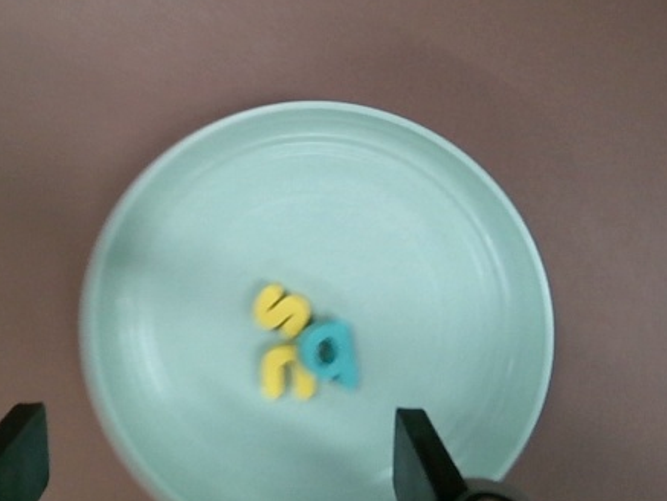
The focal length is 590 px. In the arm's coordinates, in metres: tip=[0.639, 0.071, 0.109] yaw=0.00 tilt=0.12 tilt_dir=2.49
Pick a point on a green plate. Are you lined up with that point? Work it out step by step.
Green plate: pixel (414, 220)
Going straight down, the gripper lands at: (261, 326)
Gap right in the picture ≈ 0.067 m
Gap up in the picture ≈ 0.048 m
Picture right, in the arm's axes = (cos(yaw), sin(yaw)) = (cos(0.00), sin(0.00)) = (1.000, 0.000)
Picture up, in the arm's axes = (-sin(yaw), cos(yaw)) = (0.000, 1.000)
Move = gap right * picture right + gap up * picture up = 0.067 * (1.000, 0.000) + 0.048 * (0.000, 1.000) = (0.067, 0.048) m
New position = tip + move = (0.639, 0.071) + (0.067, 0.048) = (0.706, 0.119) m
Distance to move = sqrt(0.067^2 + 0.048^2) = 0.082 m
Lined up (within 0.02 m)? 0.082 >= 0.02, so no
